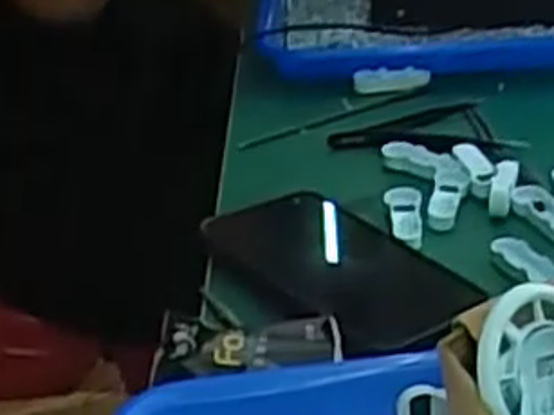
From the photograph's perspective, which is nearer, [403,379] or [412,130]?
[403,379]

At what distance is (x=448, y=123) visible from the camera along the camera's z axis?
67.5 centimetres

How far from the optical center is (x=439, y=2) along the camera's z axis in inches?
31.05

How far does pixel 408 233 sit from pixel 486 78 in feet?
0.58

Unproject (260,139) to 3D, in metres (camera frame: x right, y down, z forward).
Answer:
(-0.010, -0.041, 0.694)

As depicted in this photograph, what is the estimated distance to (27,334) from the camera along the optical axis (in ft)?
3.44

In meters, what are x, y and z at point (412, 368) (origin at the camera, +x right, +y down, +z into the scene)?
(0.052, 0.062, 0.444)

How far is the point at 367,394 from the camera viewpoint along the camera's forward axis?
0.45 metres

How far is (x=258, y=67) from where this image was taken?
2.434ft

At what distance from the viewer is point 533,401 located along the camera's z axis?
1.185ft

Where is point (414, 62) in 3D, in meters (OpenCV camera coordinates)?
(0.086, -0.092, 0.717)

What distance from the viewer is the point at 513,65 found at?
2.317 ft

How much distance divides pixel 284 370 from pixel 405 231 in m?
0.14

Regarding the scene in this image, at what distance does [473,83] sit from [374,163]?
0.325 ft

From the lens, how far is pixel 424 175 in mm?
628

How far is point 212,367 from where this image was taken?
1.503 feet

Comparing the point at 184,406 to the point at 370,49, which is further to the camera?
the point at 370,49

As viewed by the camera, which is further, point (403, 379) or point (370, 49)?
point (370, 49)

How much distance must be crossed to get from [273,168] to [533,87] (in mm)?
166

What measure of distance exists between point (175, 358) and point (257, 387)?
0.04m

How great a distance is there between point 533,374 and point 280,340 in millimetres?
137
